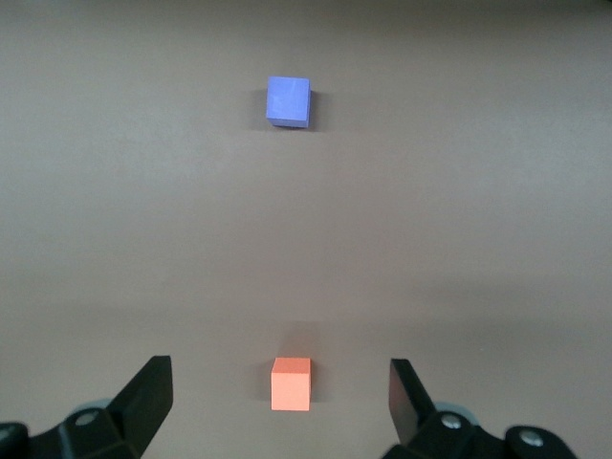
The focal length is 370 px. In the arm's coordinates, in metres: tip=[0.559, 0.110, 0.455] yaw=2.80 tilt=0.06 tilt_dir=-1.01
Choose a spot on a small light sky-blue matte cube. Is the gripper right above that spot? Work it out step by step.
Small light sky-blue matte cube: pixel (288, 109)
Spot straight below the gripper: (313, 245)
Error right in the picture ≈ -0.032 m
Error up in the picture ≈ 0.209 m
Picture right, in the arm's axes = (cos(yaw), sin(yaw)) = (cos(2.80), sin(2.80)) = (-0.942, 0.335)
Picture up, in the arm's axes = (-sin(yaw), cos(yaw)) = (-0.335, -0.942)
Move = error right · picture right + error up · picture up = -0.032 · (-0.942, 0.335) + 0.209 · (-0.335, -0.942) = (-0.040, -0.208) m
New position = tip + move = (0.559, 0.110) + (-0.040, -0.208) = (0.519, -0.098) m
Length of the move = √((-0.040)² + (-0.208)²) = 0.212 m
Lined up (within 0.02 m)? 0.212 ≥ 0.02, so no
